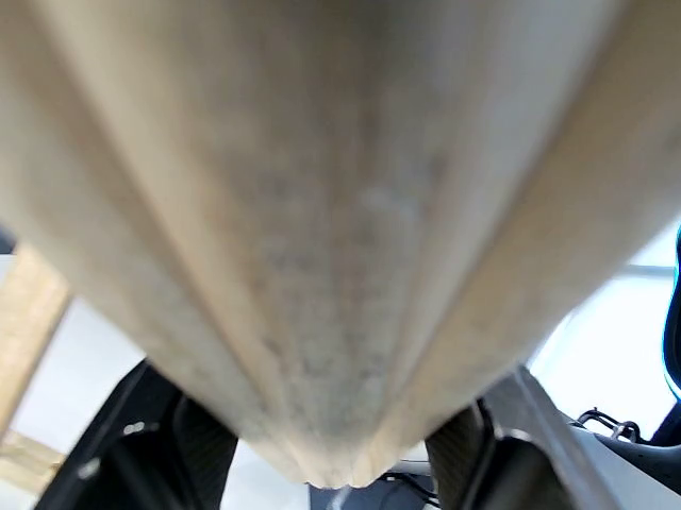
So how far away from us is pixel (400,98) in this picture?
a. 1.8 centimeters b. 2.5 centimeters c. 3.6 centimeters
c.
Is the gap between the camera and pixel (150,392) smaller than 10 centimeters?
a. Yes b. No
a.
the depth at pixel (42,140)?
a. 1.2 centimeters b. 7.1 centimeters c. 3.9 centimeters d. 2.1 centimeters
c.
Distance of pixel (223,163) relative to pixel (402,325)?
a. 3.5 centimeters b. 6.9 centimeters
a.
